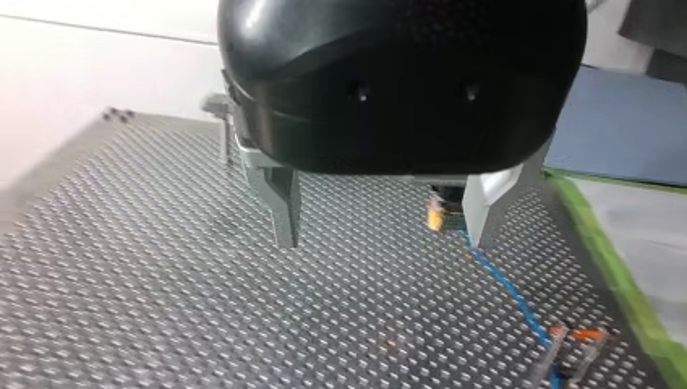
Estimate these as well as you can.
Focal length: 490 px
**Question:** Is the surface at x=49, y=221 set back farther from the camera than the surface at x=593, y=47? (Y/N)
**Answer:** N

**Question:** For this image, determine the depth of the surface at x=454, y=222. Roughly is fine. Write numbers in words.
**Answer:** Fifty-three centimetres

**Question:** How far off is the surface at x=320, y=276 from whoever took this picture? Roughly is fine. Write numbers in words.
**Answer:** Fifty-eight centimetres

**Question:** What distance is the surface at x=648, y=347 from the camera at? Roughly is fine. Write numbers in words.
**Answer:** Fifty-four centimetres

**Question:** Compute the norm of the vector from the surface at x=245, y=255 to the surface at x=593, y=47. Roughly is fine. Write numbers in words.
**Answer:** One hundred thirty-three centimetres

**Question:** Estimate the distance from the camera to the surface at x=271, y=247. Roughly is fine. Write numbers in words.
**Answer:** Sixty-one centimetres

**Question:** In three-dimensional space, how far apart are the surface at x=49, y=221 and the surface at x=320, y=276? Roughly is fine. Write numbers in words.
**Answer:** Thirty-four centimetres

